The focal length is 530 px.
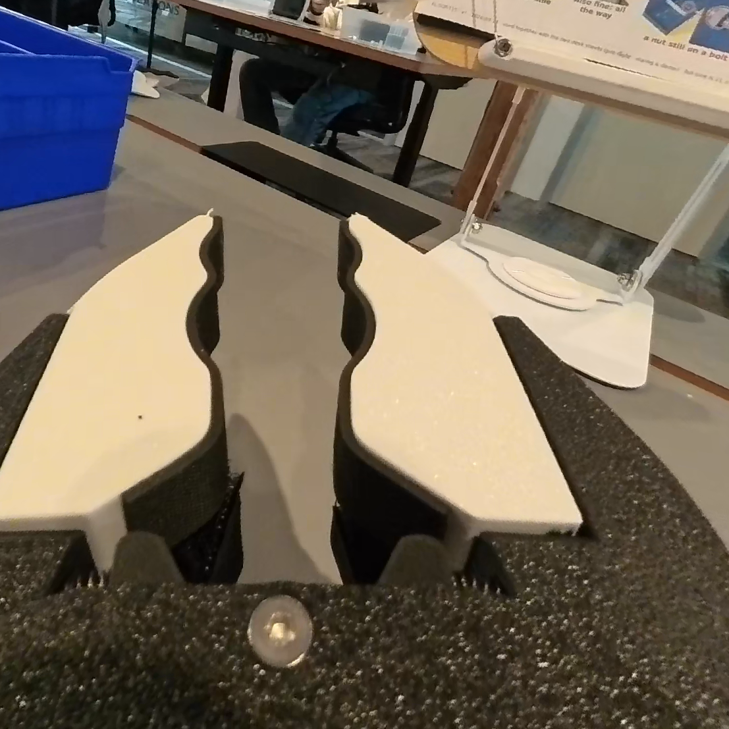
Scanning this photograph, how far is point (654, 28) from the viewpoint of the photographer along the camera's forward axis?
13.52 inches

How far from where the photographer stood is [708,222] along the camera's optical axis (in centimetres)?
336.5

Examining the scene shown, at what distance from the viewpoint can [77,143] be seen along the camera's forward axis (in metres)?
0.318

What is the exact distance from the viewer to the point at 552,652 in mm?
56

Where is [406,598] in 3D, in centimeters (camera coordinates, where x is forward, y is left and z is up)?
(5.7, -0.3, -2.1)

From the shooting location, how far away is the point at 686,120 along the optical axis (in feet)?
1.159

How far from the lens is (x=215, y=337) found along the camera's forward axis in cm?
10.6

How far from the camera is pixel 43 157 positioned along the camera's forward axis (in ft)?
0.994

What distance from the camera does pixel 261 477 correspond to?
215 mm

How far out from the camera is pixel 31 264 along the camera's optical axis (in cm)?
26.8
